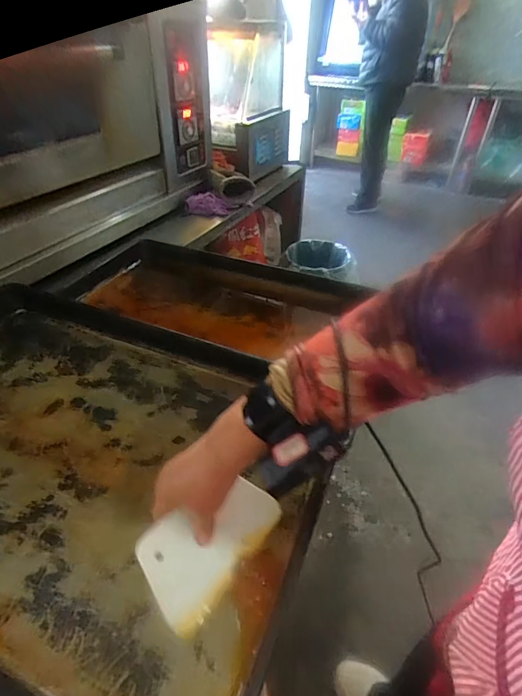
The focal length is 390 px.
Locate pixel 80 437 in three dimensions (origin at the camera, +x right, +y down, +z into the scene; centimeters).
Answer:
(-23.7, 11.8, 51.2)

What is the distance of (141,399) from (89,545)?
189 millimetres

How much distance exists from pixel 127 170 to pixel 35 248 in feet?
1.10

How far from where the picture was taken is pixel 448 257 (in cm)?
27.0

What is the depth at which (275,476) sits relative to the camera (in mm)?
311

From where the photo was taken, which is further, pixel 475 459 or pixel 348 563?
pixel 475 459

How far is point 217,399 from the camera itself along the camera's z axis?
0.55 m

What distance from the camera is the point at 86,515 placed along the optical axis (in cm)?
44.8

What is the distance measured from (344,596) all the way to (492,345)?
3.472 ft

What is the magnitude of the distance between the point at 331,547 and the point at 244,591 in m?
0.86

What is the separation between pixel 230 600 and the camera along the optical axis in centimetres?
38.1

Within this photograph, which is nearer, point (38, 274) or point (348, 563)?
point (38, 274)

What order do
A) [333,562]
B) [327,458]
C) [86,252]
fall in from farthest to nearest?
[333,562], [86,252], [327,458]

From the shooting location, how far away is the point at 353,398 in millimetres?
320

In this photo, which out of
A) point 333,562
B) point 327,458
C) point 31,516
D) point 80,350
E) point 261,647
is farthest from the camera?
point 333,562

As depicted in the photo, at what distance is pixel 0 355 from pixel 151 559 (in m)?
0.43

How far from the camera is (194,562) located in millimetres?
388

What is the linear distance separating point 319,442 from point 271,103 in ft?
4.77

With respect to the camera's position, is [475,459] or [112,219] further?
[475,459]

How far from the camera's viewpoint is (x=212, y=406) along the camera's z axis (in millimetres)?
537

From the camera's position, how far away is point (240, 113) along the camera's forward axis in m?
1.33

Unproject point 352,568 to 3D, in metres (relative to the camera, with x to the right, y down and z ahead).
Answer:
(0.260, 0.626, 1.109)

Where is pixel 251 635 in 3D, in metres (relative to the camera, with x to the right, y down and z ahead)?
(-0.009, 0.269, 0.365)
